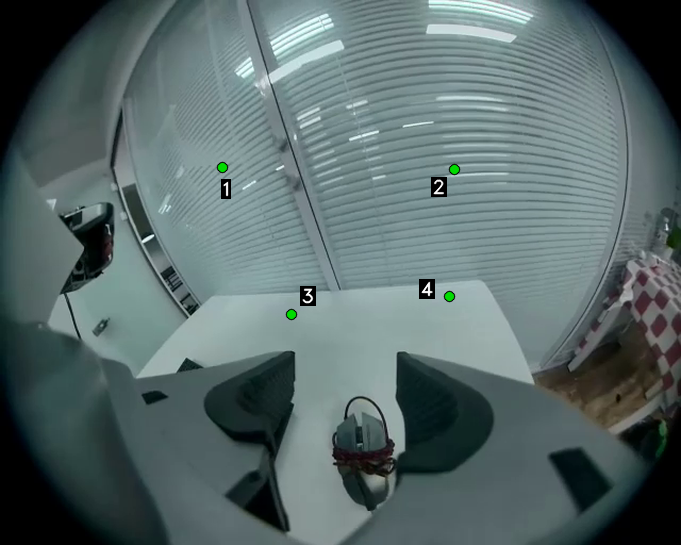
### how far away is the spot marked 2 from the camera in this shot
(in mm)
Its depth is about 283 millimeters.

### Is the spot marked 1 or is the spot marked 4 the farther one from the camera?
The spot marked 1 lies farther out.

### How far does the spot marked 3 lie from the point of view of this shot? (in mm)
The depth is 439 millimeters.

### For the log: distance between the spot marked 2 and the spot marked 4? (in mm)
Somewhere around 292 millimeters.

